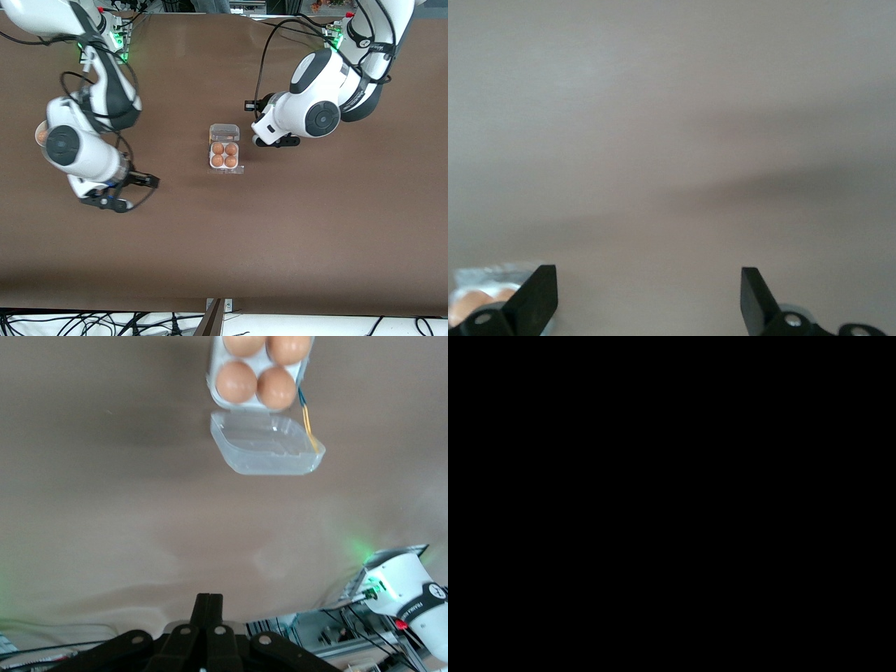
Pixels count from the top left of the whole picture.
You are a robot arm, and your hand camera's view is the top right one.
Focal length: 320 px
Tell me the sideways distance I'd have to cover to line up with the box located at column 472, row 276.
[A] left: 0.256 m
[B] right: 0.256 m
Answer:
A
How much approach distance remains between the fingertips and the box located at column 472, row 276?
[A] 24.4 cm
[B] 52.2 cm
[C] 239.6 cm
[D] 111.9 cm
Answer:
A
